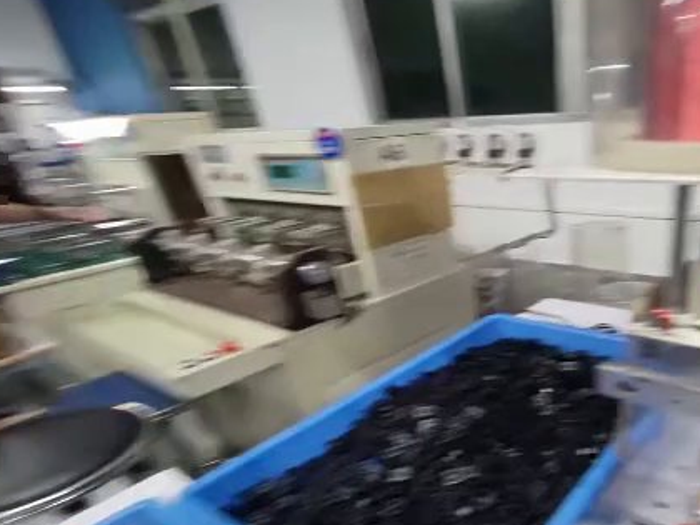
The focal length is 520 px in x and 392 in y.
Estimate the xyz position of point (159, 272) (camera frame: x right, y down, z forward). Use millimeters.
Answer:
(-494, 46, 1783)

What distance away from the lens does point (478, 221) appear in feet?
6.490

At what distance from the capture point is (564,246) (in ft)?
5.808

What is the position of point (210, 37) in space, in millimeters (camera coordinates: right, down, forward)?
(-901, -2186, 4643)

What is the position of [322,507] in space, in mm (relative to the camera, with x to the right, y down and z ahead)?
(-25, 351, 588)

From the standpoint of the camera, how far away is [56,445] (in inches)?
43.85

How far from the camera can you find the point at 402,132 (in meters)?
1.291

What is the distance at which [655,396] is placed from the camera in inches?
12.35

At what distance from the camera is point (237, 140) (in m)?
1.475

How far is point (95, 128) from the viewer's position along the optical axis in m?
2.465

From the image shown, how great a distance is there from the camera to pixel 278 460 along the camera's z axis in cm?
67.3

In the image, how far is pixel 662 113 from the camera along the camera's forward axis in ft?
1.112
